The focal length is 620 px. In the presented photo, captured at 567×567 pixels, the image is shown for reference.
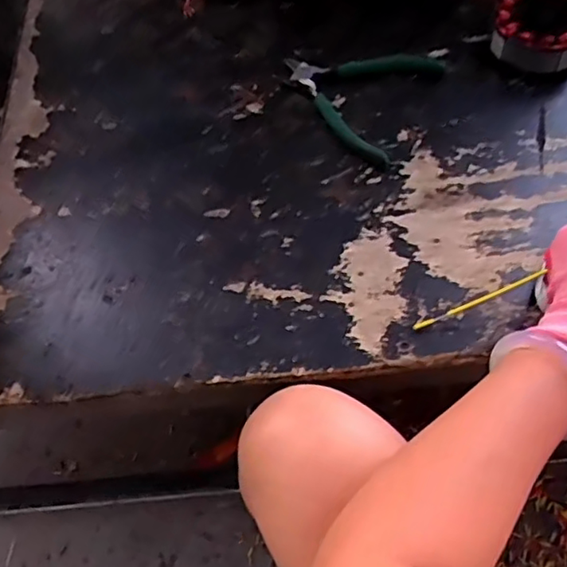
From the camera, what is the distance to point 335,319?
0.459 m

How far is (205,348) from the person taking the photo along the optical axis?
454 mm

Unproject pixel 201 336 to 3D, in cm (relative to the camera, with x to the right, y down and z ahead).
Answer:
(-6.0, 3.9, 46.0)

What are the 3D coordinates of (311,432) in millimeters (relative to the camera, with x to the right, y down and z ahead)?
(17, 88, 359)

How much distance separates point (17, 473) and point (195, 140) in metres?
0.743

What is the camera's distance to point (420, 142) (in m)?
0.543

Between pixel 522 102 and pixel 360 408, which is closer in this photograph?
pixel 360 408

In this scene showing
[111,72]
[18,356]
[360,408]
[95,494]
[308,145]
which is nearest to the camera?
[360,408]

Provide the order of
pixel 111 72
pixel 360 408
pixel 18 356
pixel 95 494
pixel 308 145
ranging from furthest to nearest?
1. pixel 95 494
2. pixel 111 72
3. pixel 308 145
4. pixel 18 356
5. pixel 360 408

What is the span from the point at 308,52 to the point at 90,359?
34.9 centimetres

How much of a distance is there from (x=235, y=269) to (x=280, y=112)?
0.171m

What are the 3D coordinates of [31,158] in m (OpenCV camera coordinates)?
(-0.220, -0.109, 0.564)

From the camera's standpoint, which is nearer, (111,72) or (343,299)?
(343,299)

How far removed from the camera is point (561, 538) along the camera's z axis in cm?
86.5

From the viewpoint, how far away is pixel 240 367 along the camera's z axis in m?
0.445

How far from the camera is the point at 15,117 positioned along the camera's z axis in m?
0.593

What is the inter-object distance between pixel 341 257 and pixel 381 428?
0.509 feet

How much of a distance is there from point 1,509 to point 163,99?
580 millimetres

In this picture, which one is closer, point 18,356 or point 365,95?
point 18,356

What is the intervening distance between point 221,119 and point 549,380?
372 millimetres

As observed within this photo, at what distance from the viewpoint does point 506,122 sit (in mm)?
544

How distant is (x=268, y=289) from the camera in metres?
0.477

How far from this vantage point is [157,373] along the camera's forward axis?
0.445 metres
